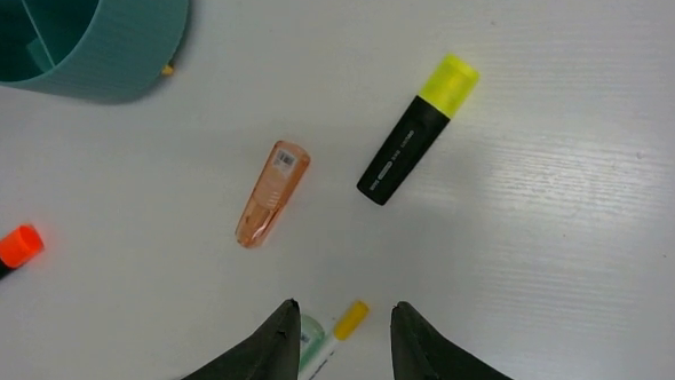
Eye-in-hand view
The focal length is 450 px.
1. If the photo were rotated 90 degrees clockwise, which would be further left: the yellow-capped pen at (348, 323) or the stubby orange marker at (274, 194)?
the yellow-capped pen
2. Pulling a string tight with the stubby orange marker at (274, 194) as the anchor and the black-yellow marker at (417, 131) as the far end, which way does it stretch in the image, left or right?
right
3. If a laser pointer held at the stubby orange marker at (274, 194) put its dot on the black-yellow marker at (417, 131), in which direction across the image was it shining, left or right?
right
